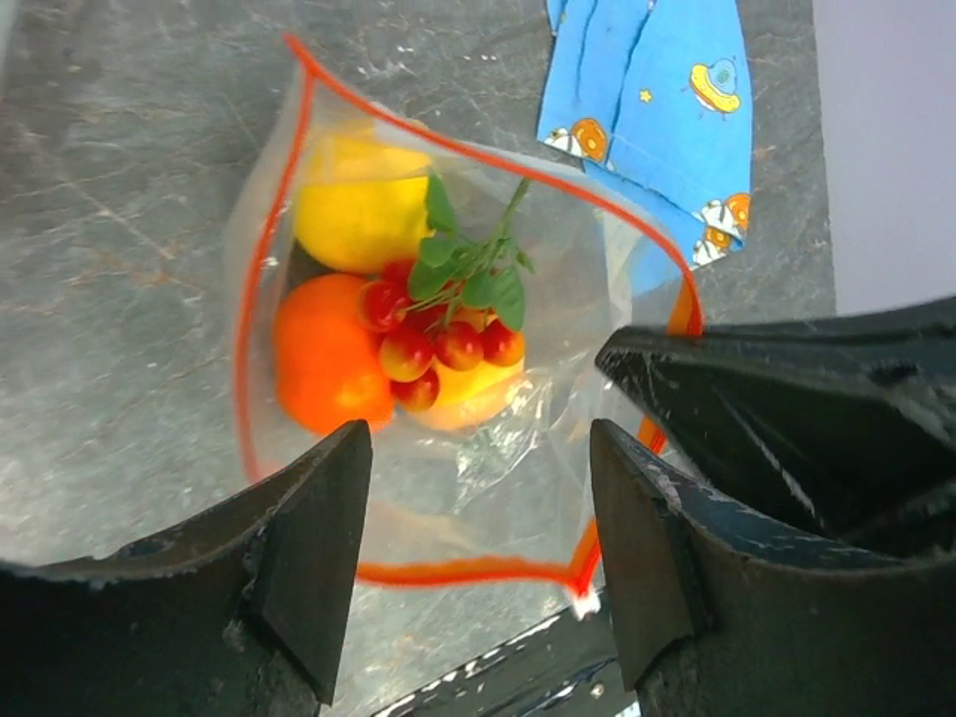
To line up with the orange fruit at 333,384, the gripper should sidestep left.
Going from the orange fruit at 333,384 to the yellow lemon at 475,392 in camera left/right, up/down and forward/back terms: 6.5 cm right, 0.6 cm down and 3.7 cm forward.
